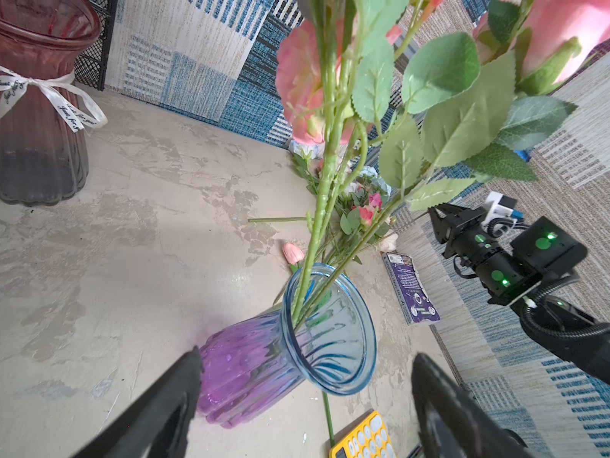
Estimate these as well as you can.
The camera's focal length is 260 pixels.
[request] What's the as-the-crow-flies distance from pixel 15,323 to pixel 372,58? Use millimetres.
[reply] 388 millimetres
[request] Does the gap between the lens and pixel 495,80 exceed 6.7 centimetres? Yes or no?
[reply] yes
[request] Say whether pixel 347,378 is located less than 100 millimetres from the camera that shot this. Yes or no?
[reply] no
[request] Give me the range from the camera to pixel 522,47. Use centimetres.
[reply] 15.3 centimetres
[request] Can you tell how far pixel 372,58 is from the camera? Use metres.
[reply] 0.122 metres
